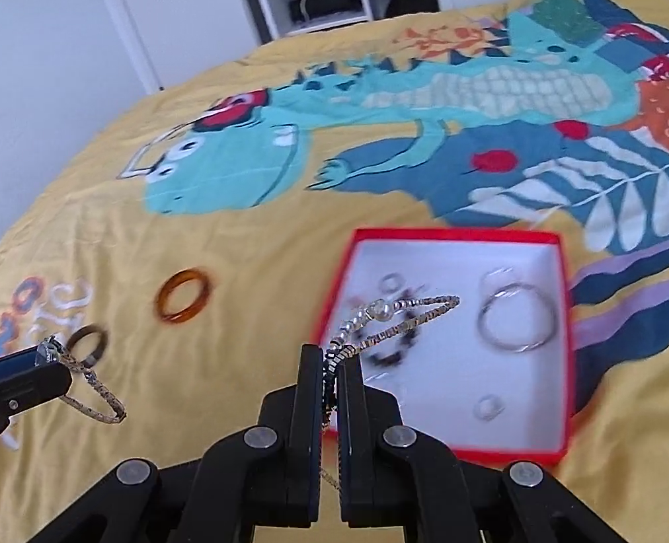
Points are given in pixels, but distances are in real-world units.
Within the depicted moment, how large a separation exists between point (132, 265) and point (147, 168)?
12.56 inches

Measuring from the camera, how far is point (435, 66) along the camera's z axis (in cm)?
73.2

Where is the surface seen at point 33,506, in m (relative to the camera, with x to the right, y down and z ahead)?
(-0.320, 0.259, 0.293)

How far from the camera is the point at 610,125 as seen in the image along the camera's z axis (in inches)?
18.25

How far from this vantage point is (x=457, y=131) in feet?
1.793

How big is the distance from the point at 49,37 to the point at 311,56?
5.454 feet

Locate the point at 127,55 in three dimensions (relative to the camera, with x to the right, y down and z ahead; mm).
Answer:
(-1300, -1343, 2052)

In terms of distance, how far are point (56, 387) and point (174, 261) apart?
1.181 ft

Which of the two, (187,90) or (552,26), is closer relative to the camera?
(552,26)

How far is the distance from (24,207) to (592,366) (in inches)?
81.41

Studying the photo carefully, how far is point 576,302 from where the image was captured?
12.45 inches

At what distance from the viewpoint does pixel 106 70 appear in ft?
6.292

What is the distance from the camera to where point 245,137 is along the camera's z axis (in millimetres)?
718

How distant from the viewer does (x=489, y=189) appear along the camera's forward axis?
0.446 meters

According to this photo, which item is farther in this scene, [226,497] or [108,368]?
[108,368]

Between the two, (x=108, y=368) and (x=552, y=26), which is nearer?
(x=108, y=368)

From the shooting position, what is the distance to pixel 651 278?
29.2cm
